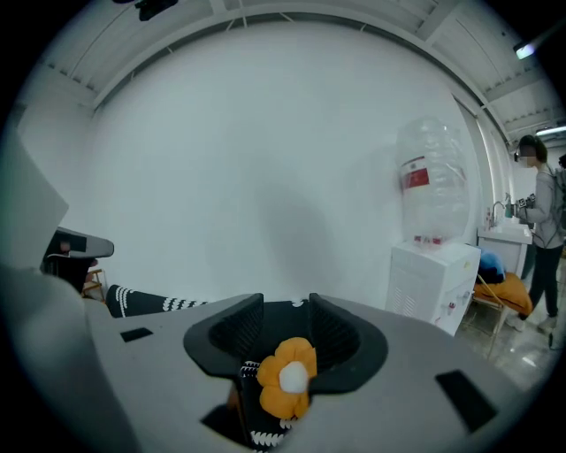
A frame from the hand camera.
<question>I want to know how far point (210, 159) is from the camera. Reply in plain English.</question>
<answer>Point (210, 159) sits about 19.3 inches away.</answer>
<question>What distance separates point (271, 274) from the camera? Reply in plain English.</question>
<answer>Close to 20.7 inches.</answer>
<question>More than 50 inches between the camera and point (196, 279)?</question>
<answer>No.</answer>
